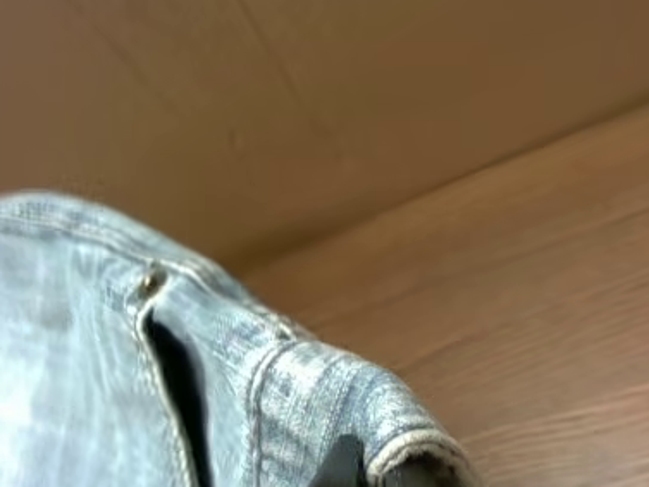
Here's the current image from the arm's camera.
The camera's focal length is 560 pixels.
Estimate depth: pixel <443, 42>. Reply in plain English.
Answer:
It's roughly 64.3 centimeters from the lens.
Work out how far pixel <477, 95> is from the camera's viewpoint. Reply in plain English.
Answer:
Looks like 70.2 centimeters.
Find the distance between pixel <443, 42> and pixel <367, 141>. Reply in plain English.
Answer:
Approximately 16.1 centimeters.
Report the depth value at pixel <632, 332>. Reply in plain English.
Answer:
The depth is 54.7 centimeters.
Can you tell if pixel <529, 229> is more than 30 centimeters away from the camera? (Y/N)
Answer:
Y
